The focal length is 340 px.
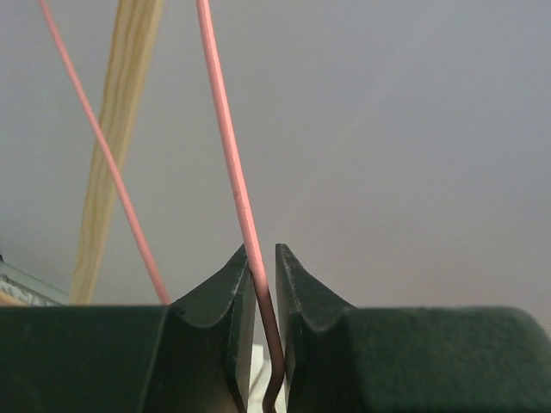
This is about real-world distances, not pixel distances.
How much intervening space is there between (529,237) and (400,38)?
0.835 feet

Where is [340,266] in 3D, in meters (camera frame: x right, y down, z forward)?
(0.089, 0.070, 0.420)

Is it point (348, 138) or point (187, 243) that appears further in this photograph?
point (187, 243)

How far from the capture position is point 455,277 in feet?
1.316

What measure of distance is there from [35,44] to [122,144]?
0.540ft

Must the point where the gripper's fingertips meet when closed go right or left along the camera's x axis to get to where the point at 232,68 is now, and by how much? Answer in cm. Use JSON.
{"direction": "left", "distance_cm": 3.2}

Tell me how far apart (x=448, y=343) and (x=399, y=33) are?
1.003ft

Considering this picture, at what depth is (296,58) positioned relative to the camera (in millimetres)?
299

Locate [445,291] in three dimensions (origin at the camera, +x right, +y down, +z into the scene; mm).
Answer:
(219, 101, 414)

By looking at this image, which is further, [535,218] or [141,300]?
[141,300]

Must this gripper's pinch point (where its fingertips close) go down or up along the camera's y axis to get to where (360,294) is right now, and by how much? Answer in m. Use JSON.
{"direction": "down", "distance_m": 0.093}

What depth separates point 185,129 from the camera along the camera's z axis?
0.353 metres

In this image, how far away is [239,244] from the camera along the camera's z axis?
42.7 centimetres

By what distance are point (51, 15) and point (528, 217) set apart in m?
0.506

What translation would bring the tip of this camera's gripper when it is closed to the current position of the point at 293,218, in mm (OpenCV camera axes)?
(30, -7, 244)

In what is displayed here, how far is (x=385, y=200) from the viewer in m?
0.361

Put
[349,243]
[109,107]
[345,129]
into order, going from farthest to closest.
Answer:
[349,243] → [345,129] → [109,107]

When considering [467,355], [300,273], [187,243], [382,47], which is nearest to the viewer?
[467,355]

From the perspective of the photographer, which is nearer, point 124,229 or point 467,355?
point 467,355

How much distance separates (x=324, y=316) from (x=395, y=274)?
1.230 feet

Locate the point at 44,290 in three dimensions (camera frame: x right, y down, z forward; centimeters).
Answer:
(-35.6, 12.8, 52.9)

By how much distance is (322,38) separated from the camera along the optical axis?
0.942 ft

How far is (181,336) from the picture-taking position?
0.132ft

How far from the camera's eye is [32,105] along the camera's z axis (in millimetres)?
363

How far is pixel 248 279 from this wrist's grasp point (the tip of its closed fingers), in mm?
38

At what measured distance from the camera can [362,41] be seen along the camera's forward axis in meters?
0.284

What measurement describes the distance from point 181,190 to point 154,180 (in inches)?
1.31
